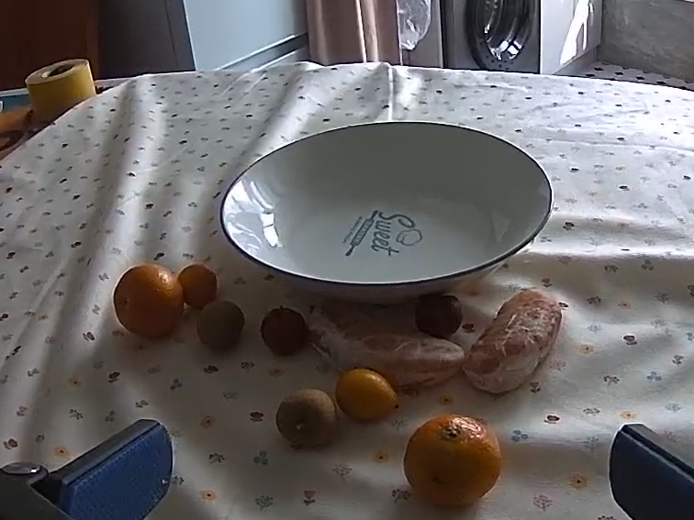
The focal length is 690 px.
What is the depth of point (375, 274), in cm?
41.1
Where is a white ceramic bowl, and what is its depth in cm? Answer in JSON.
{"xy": [380, 210], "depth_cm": 47.2}
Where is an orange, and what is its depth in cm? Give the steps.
Position in the image: (452, 459)
Edges: (404, 460), (501, 460)
Size in pixels = 501 - 404 = 97 px
True size: about 4.0 cm
Depth = focal length * true size / size in pixels = 690 * 4.0 / 97 = 28.5 cm
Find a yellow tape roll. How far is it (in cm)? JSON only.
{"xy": [59, 86], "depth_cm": 70.1}
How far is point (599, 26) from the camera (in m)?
2.839
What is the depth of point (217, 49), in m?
1.269
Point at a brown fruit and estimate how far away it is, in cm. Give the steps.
Position in the image: (304, 417)
Edges: (275, 418), (336, 418)
Size in pixels = 336 - 275 = 61 px
True size: about 2.8 cm
Depth = focal length * true size / size in pixels = 690 * 2.8 / 61 = 31.7 cm
